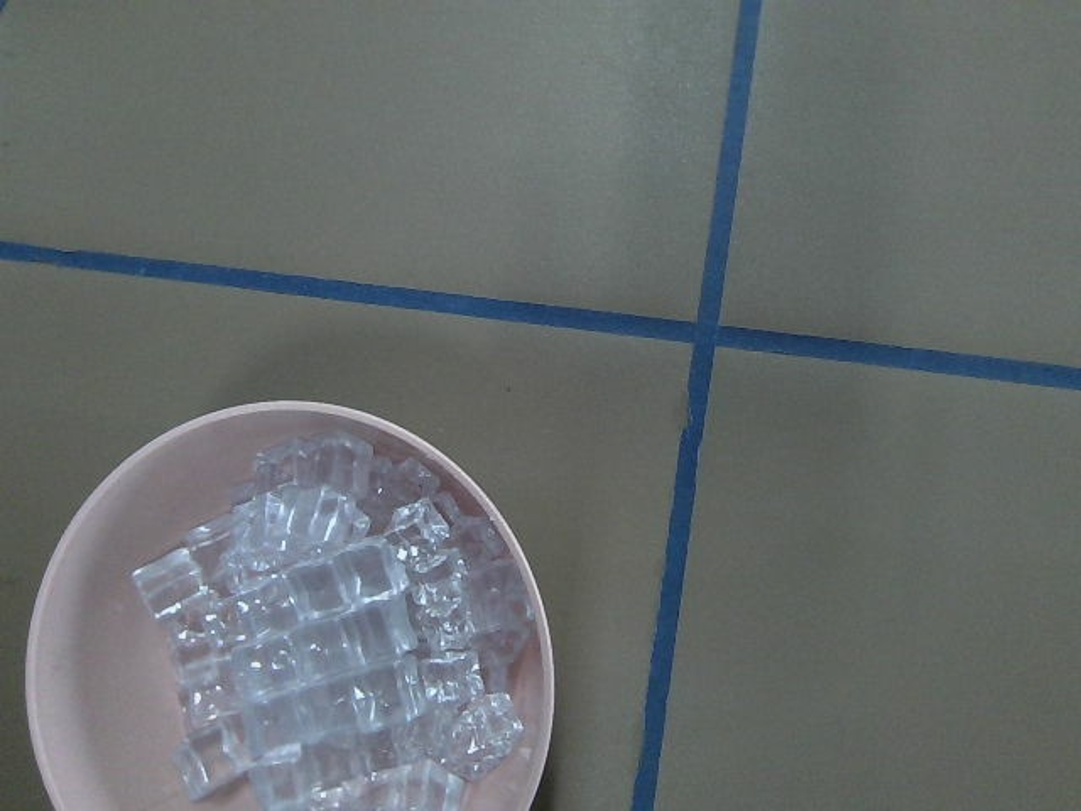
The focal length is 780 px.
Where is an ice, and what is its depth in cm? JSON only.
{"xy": [482, 735], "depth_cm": 32.0}
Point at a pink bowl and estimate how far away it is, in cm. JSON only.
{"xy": [107, 730], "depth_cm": 32.2}
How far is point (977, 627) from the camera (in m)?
0.347
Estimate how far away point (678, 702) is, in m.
0.360
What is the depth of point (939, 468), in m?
0.354
